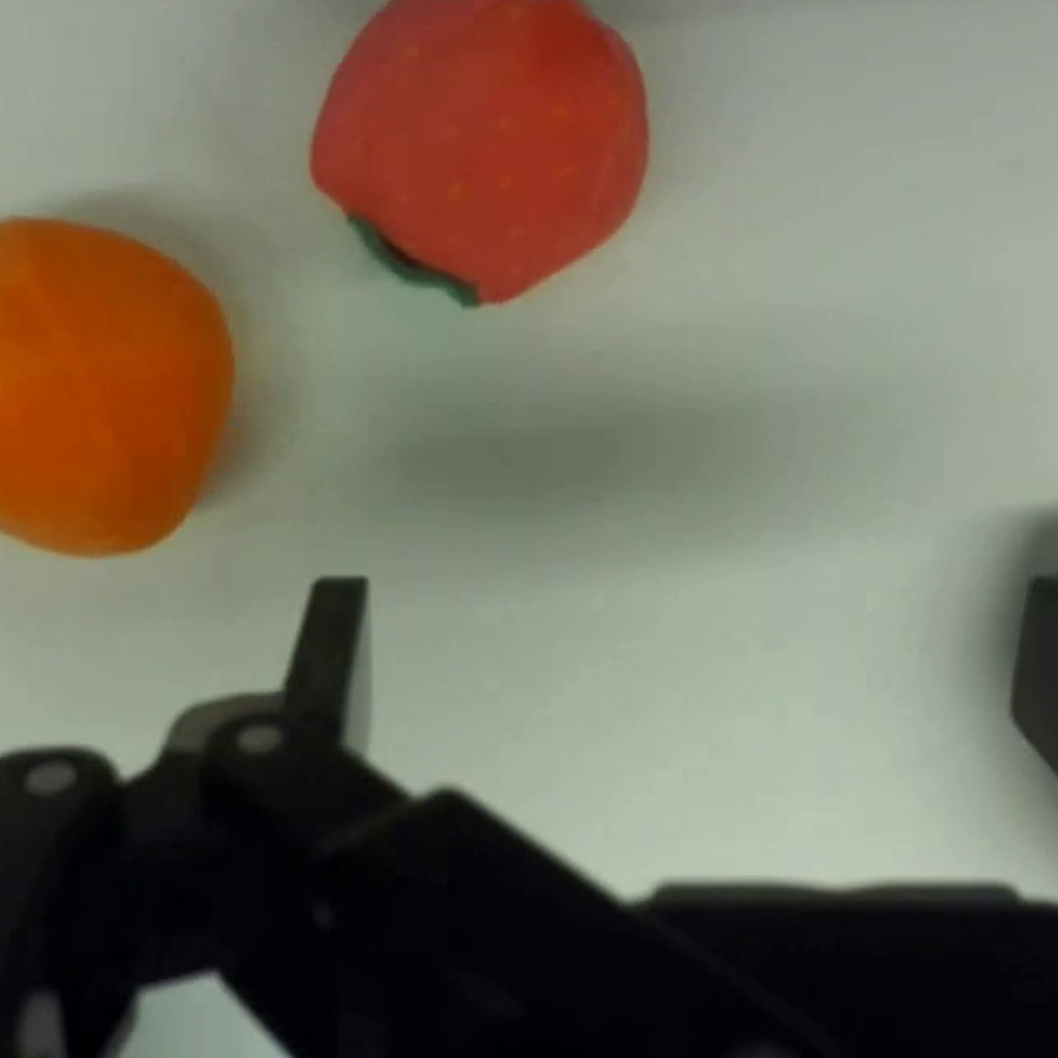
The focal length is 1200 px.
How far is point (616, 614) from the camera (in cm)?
23.4
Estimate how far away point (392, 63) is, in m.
0.184
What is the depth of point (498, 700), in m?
0.235
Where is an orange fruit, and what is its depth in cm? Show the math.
Location: (63, 385)
Edges: (9, 535), (110, 232)
Apparent span = √((110 − 9)² + (535 − 232)²) = 319 px
True span ≈ 5.3 cm
Distance from the camera = focal length × true span / apparent span = 1200 × 5.3 / 319 = 19.9 cm
